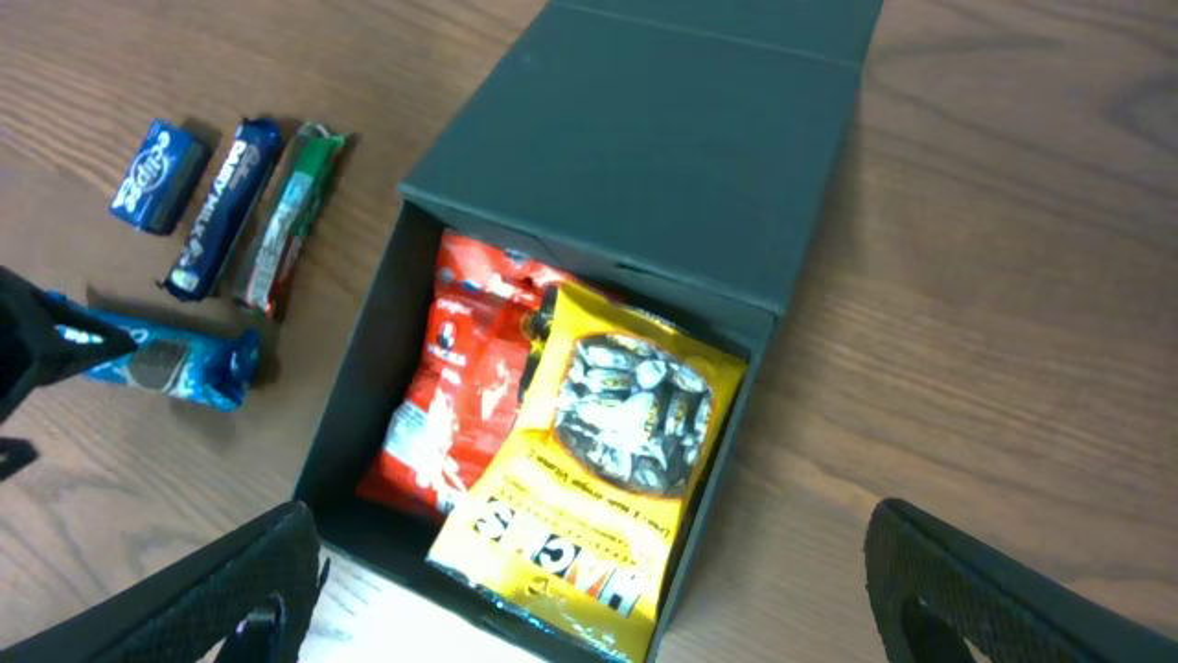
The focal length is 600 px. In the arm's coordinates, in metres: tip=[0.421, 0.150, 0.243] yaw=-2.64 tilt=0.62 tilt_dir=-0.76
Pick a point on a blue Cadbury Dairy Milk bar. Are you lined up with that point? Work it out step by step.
Blue Cadbury Dairy Milk bar: pixel (251, 159)
Spot straight below the gripper: (673, 466)
Gap right in the picture: about -0.286 m
Gap up in the picture: about 0.198 m
Picture right, in the arm's axes = (cos(yaw), sin(yaw)) = (cos(-2.64), sin(-2.64)) = (-0.877, -0.481)
Picture up, in the arm's axes = (-sin(yaw), cos(yaw)) = (0.481, -0.877)
Move = gap right * picture right + gap up * picture up = -0.286 * (-0.877, -0.481) + 0.198 * (0.481, -0.877) = (0.346, -0.036) m
Target = tip + move = (0.421, 0.150) + (0.346, -0.036) = (0.767, 0.114) m
Length of the move = sqrt(0.346^2 + (-0.036)^2) = 0.348 m
Lined up (within 0.02 m)? 0.348 >= 0.02, so no
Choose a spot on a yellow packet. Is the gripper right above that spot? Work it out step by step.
Yellow packet: pixel (558, 535)
Spot straight below the gripper: (673, 466)
Gap right in the picture: about -0.056 m
Gap up in the picture: about -0.033 m
Picture right, in the arm's axes = (cos(yaw), sin(yaw)) = (cos(-2.64), sin(-2.64)) = (-0.877, -0.481)
Picture up, in the arm's axes = (-sin(yaw), cos(yaw)) = (0.481, -0.877)
Move = gap right * picture right + gap up * picture up = -0.056 * (-0.877, -0.481) + (-0.033) * (0.481, -0.877) = (0.033, 0.056) m
Target = tip + move = (0.421, 0.150) + (0.033, 0.056) = (0.454, 0.206) m
Length of the move = sqrt(0.033^2 + 0.056^2) = 0.065 m
Lined up (within 0.02 m)? 0.065 >= 0.02, so no
